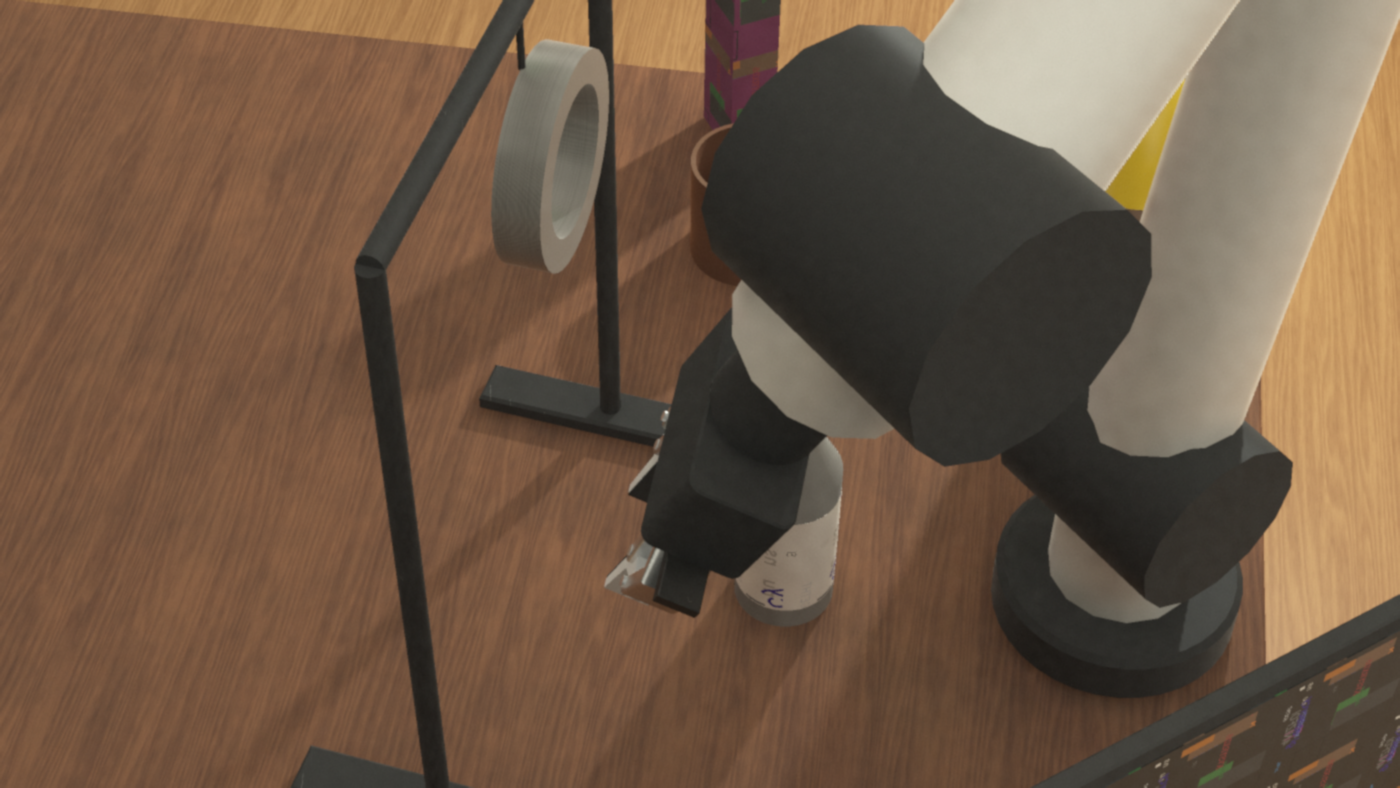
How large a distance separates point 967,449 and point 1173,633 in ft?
1.748

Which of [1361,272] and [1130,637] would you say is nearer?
[1130,637]

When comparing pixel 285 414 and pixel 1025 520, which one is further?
pixel 285 414

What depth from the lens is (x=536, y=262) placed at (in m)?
1.101

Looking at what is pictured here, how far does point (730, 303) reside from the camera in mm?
1496

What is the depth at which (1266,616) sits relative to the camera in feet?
6.865

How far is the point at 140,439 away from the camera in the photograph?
4.631 feet

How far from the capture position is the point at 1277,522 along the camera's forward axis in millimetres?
2167

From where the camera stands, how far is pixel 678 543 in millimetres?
898

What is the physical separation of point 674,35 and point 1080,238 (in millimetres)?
1941

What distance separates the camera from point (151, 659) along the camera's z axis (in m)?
1.301

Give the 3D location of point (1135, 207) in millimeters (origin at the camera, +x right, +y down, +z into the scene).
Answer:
(250, -107, 1332)

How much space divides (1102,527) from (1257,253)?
0.185 metres

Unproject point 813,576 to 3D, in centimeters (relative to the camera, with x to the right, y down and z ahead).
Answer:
(6.3, 10.2, 129.4)

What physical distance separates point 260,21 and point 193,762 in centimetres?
154.9

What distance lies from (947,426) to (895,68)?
0.122 metres

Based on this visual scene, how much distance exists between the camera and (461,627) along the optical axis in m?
1.318

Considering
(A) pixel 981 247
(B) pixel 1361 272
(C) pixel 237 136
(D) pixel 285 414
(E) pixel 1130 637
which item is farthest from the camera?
(B) pixel 1361 272

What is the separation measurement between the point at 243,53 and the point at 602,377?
44.8 cm

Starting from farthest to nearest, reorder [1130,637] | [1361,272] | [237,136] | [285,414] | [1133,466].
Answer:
[1361,272] > [237,136] > [285,414] > [1130,637] > [1133,466]

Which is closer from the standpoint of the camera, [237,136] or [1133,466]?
[1133,466]

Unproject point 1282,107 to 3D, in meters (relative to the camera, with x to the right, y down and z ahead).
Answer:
(0.261, -0.128, 1.037)

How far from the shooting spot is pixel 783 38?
264.3 centimetres
